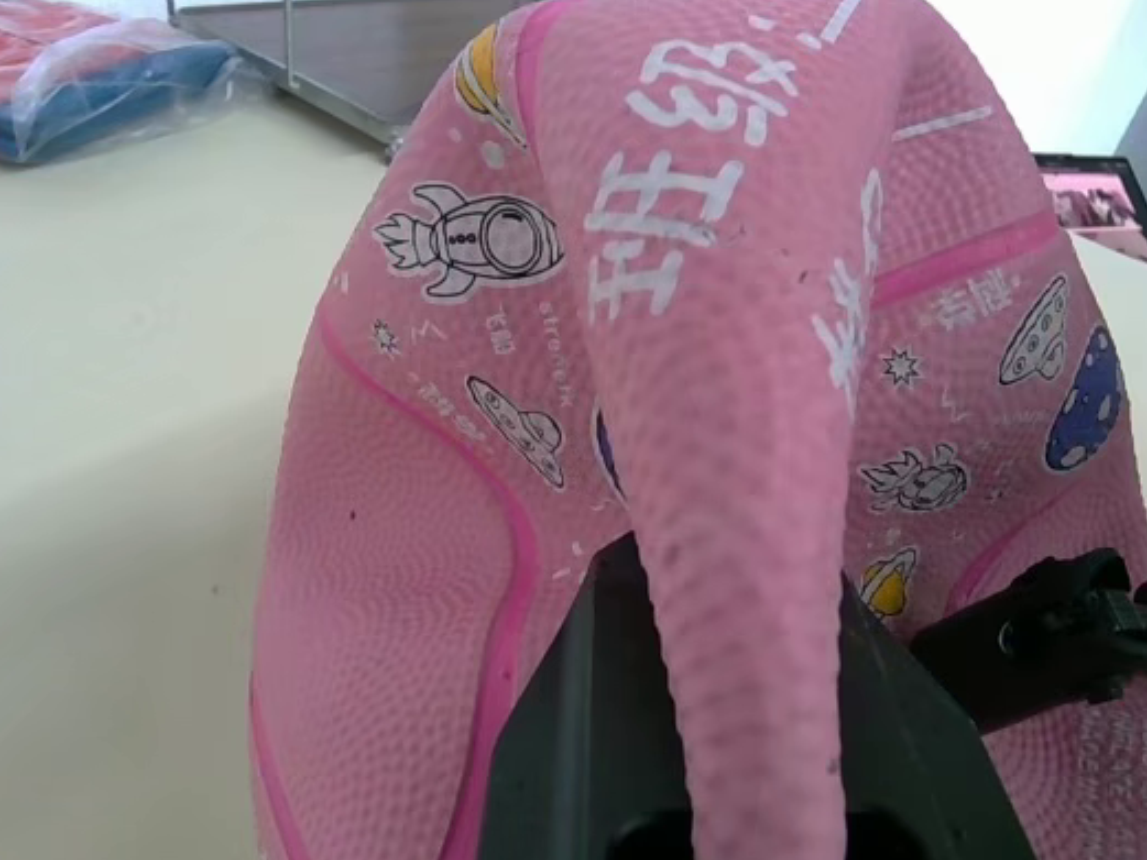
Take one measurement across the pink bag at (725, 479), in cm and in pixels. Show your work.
Physical size ≈ 13.6 cm
Endpoints: (280, 479), (1137, 479)
Apparent size = 1137 − 280 = 857 px
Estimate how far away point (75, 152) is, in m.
0.365
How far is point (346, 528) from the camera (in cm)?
13.6
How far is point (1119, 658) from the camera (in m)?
0.107
